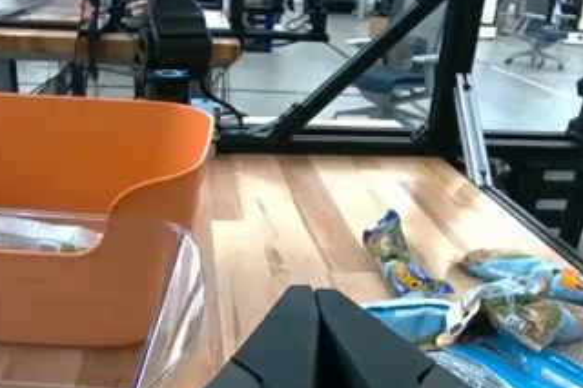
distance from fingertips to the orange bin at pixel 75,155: 17 inches
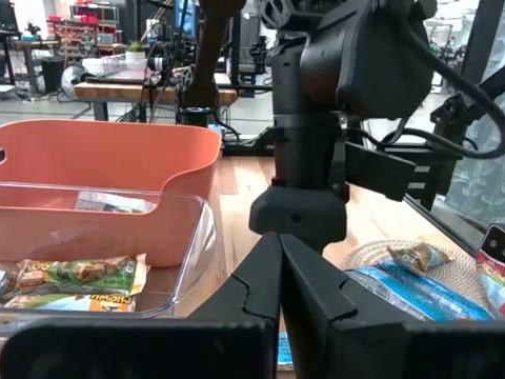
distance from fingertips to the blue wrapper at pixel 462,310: 11 inches
